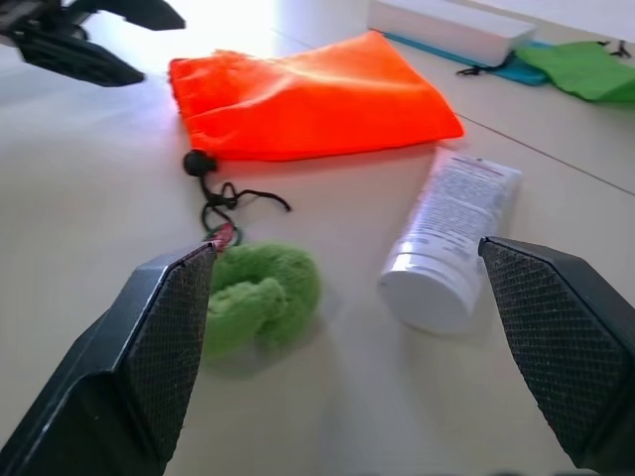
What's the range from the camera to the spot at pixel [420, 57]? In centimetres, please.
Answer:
44.8 cm.
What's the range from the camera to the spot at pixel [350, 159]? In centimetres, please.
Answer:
28.3 cm.
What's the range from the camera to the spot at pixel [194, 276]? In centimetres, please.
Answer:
8.4 cm.
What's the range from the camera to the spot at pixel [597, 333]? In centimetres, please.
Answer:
6.1 cm.
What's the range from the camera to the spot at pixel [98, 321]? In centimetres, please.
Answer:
6.3 cm.
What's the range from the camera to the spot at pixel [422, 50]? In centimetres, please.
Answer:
46.3 cm.
